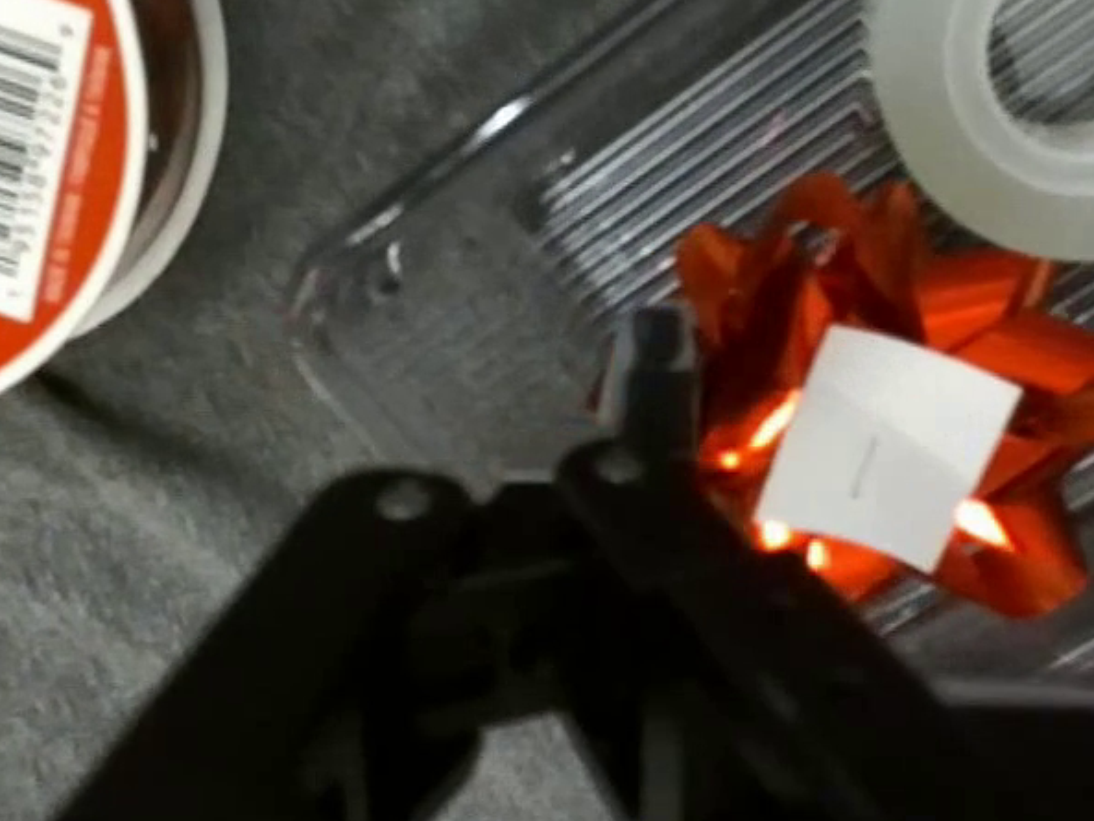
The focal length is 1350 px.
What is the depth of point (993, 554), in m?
0.174
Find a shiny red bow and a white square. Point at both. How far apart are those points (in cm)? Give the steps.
Shiny red bow: pixel (834, 264), depth ≈ 16.7 cm
White square: pixel (899, 421), depth ≈ 16.5 cm
Gap in the image plane ≈ 2.0 cm
Depth gap = 16.7 − 16.5 = 0.2 cm
Straight-line distance = √(gap in the image plane² + depth gap²) = √(2.0² + 0.2²) = 2.0 cm
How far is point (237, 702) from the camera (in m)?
0.091
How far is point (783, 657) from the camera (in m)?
0.090
